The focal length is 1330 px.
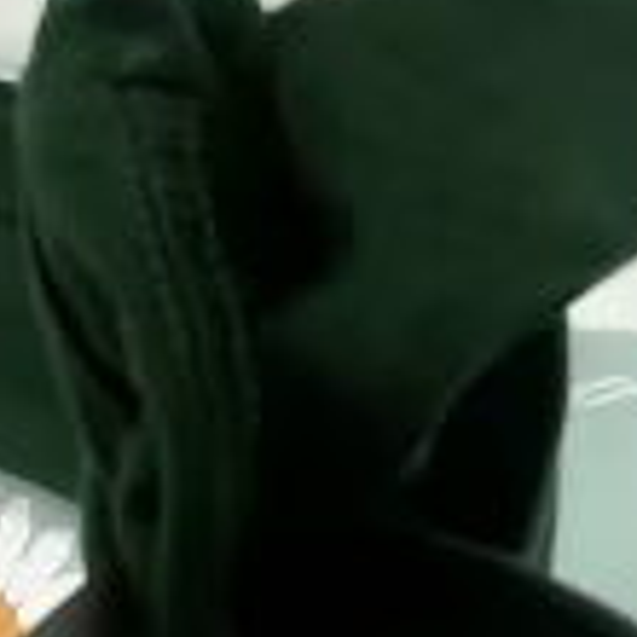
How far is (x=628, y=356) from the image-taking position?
414mm

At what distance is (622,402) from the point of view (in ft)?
1.366

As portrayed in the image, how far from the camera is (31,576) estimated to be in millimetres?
497

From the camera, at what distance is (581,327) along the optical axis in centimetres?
41.8

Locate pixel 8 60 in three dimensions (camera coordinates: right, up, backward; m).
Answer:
(-0.115, 0.096, -0.486)

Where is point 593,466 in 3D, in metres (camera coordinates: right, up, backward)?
(0.084, -0.045, -0.421)

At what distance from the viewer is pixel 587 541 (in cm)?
42.3

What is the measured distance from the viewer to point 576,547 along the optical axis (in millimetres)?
424

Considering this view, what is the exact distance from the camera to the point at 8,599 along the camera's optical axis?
50.3cm

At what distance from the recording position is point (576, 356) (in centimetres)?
42.0

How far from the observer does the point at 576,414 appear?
0.421 meters
